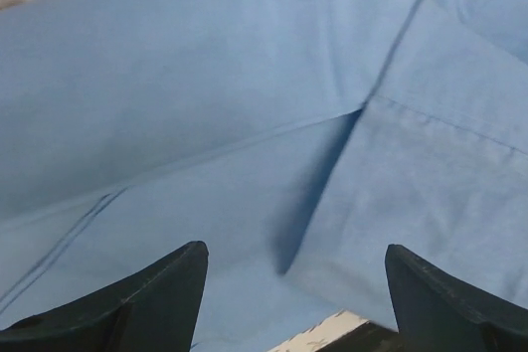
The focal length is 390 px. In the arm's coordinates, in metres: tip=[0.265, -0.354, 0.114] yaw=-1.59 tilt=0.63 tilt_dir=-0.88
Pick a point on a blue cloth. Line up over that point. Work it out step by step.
Blue cloth: pixel (300, 116)
Spot straight below the gripper: (226, 177)
Gap right in the picture ≈ 0.040 m
Gap up in the picture ≈ 0.031 m
Picture right, in the arm's axes = (cos(yaw), sin(yaw)) = (cos(-1.59), sin(-1.59)) = (-0.019, -1.000)
Picture up, in the arm's axes = (-sin(yaw), cos(yaw)) = (1.000, -0.019)
Move = gap right × picture right + gap up × picture up = 0.040 × (-0.019, -1.000) + 0.031 × (1.000, -0.019) = (0.030, -0.041) m
Goal = tip + move = (0.265, -0.354) + (0.030, -0.041) = (0.295, -0.395) m
Length of the move = √(0.030² + (-0.041)²) = 0.051 m
Already lined up (within 0.02 m)? 0.051 ≥ 0.02, so no
